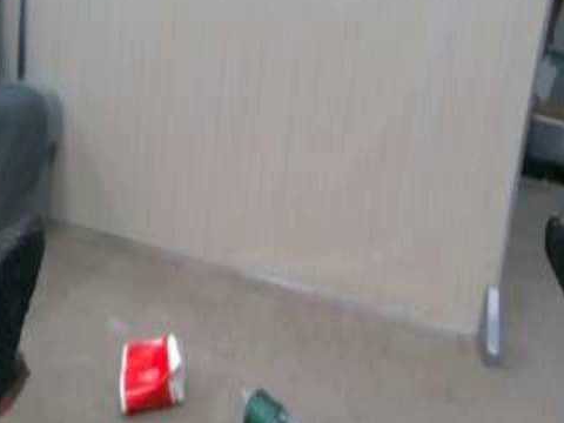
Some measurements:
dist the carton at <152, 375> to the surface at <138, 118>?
74.7cm
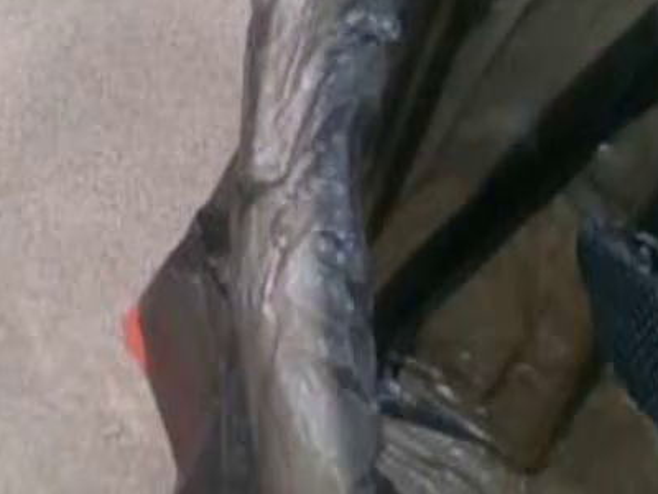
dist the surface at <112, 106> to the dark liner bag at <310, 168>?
34.1cm
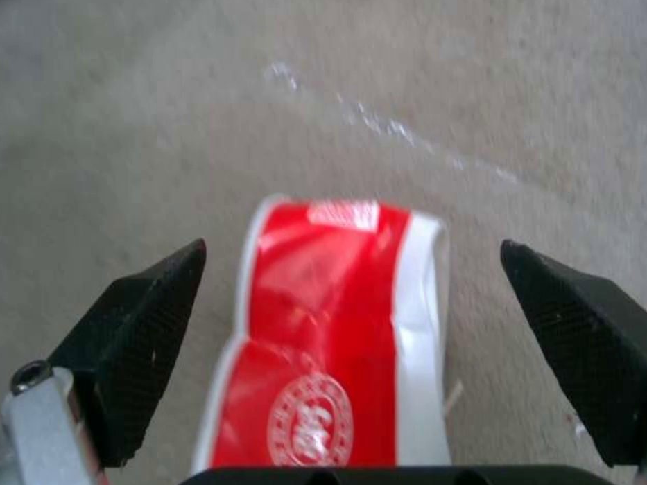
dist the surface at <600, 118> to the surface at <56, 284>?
51.3cm
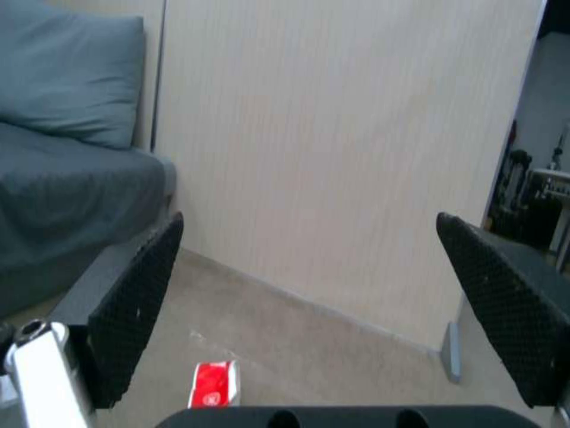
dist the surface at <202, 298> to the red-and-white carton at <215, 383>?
41.4cm
